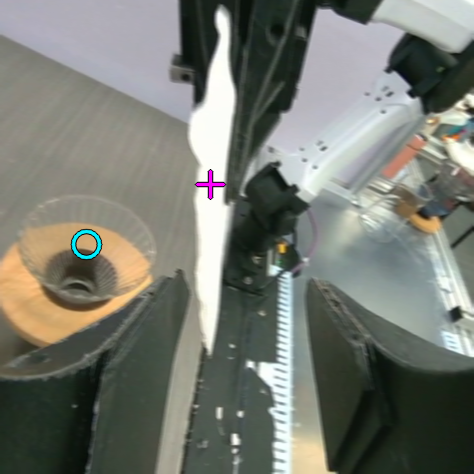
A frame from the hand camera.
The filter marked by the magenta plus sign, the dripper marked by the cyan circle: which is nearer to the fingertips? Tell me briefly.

the filter

